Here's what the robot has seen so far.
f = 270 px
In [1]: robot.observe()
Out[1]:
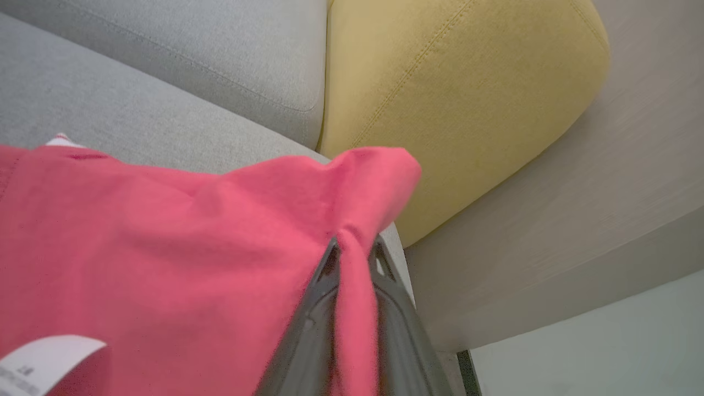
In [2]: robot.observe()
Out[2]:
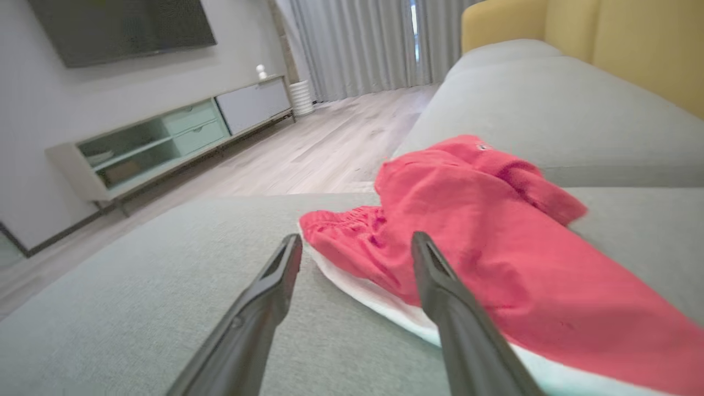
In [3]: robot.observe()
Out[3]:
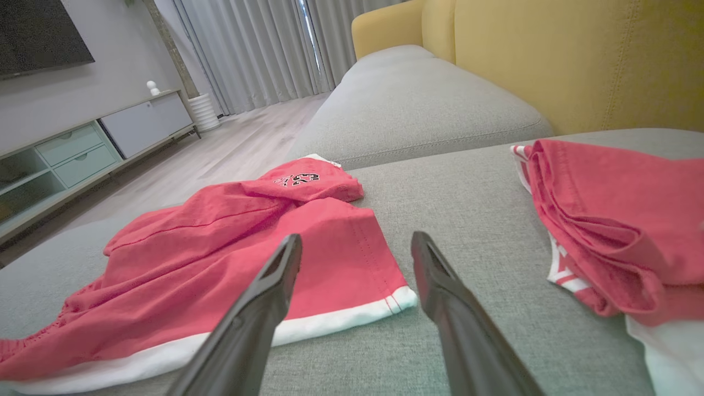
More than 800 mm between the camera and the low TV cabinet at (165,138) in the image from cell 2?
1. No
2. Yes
2
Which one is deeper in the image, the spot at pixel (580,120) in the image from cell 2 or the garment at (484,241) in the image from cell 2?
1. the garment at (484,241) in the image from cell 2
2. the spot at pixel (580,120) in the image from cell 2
2
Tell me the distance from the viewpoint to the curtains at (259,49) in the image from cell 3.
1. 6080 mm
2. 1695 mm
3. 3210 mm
3
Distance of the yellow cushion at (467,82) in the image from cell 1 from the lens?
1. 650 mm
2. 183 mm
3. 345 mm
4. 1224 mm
3
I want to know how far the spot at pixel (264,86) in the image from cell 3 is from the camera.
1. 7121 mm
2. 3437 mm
2
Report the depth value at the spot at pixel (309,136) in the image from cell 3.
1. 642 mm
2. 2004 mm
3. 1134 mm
1
